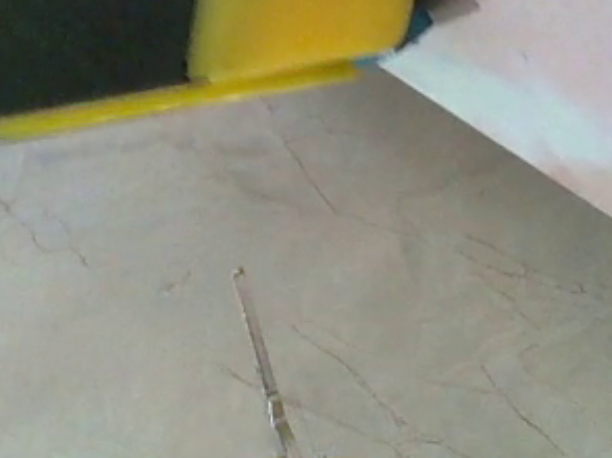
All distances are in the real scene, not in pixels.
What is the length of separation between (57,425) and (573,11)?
0.615 feet

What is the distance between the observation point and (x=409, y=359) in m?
0.189

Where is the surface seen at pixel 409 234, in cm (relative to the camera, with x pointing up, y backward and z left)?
(-0.1, -20.1, -2.5)

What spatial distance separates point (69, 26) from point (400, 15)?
50 millimetres

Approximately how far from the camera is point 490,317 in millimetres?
183

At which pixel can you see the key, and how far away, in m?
(265,365), 0.205 m

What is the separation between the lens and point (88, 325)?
245 mm

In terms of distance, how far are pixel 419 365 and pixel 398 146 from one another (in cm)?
5.9

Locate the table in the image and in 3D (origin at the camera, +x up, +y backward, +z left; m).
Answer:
[13, 327], at (-0.032, -0.261, 0.094)

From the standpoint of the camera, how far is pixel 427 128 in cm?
21.1

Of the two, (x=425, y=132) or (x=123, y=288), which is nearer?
(x=425, y=132)

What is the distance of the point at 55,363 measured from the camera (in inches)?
9.66

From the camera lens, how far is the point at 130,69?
88mm

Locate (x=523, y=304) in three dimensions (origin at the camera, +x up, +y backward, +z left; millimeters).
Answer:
(-16, -180, -48)

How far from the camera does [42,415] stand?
0.786ft

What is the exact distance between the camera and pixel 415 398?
18.4 cm

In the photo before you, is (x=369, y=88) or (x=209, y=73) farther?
(x=369, y=88)

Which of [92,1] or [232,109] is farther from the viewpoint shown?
[232,109]
